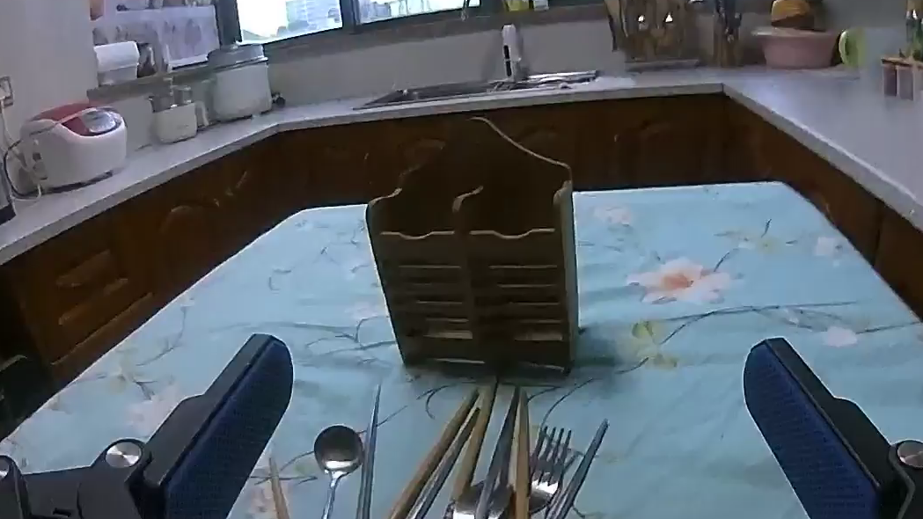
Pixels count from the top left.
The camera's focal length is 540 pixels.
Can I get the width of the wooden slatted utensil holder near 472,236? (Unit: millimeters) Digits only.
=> 145
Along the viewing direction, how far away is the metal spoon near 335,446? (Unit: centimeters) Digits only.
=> 30.9
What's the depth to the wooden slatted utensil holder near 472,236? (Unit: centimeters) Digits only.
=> 36.6
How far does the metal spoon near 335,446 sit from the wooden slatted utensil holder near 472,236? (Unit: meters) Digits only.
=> 0.171
